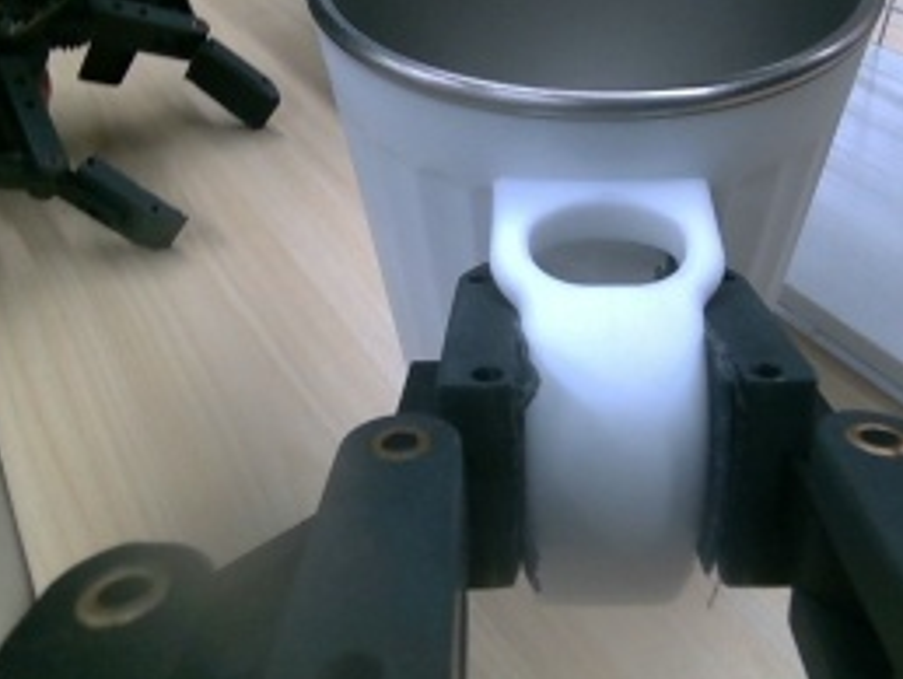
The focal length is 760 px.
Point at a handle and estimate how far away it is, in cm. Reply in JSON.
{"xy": [610, 320], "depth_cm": 8.3}
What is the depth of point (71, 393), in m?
0.247
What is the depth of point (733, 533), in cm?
7.8
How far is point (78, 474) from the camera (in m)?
0.224
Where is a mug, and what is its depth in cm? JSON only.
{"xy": [596, 19], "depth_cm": 18.8}
